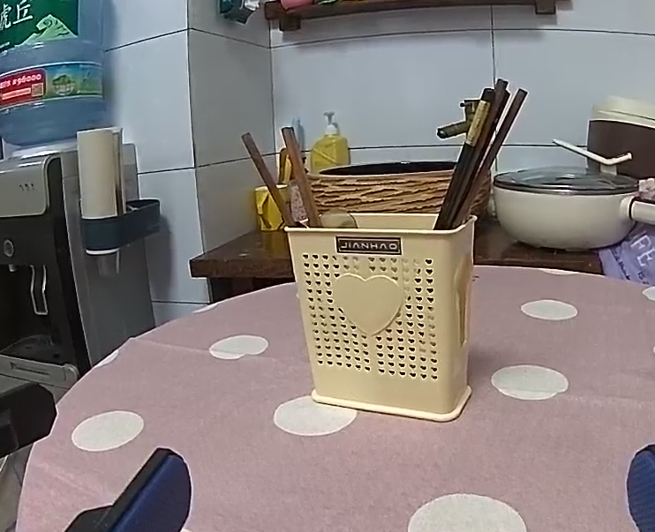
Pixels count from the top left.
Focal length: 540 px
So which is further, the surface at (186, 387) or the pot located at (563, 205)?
The pot located at (563, 205)
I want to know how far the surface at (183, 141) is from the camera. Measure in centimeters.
112.7 centimeters
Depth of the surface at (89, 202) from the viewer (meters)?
0.972 meters
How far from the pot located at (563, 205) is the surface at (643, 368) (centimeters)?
46.6 centimeters
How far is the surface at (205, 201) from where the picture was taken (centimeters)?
117.4 centimeters
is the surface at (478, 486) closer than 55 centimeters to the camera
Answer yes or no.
Yes
